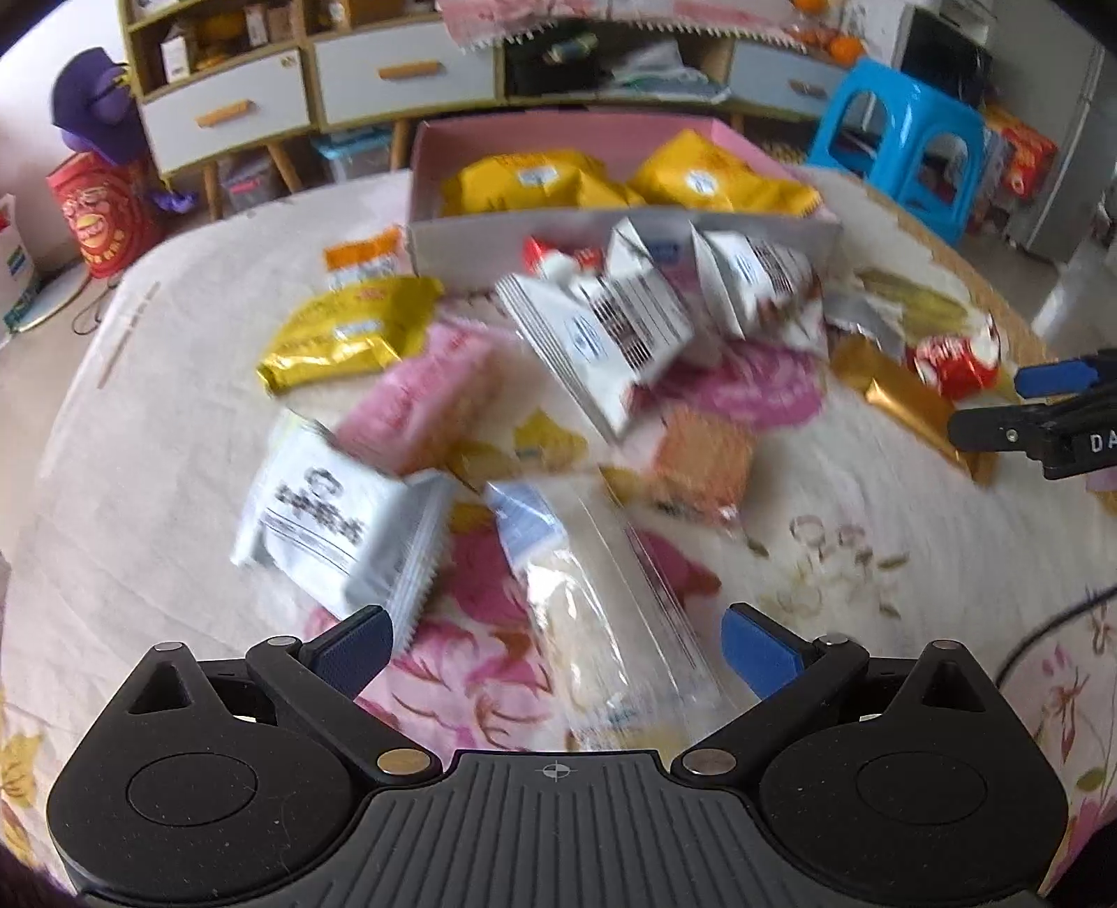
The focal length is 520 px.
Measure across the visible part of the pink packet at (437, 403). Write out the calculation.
Actual size ≈ 4.3 cm
Edges: (397, 365), (472, 436)
Apparent size = √((472 - 397)² + (436 - 365)²) = 103 px
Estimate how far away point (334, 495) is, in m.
0.161
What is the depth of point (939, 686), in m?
0.074
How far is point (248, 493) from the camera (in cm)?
19.7
